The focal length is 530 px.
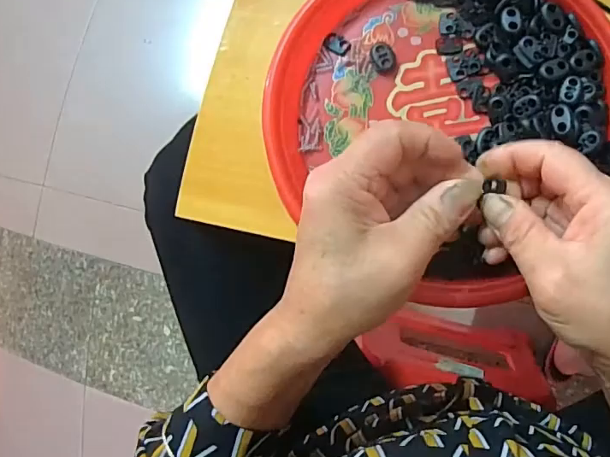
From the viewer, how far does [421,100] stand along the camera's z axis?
0.331 metres

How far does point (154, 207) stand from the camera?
42.3 centimetres

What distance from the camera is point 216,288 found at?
0.416 meters

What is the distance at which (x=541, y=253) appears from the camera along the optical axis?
0.691ft

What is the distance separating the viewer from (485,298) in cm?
29.7

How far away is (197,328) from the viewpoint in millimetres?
427

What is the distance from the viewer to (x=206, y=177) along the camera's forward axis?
36.2 centimetres

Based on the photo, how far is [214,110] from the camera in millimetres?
364

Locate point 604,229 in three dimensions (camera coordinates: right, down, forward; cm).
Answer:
(12.4, -0.1, 19.5)

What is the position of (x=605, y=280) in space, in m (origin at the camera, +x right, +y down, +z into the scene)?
(0.122, 0.020, 0.190)

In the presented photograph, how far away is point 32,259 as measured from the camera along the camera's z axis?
3.256 feet
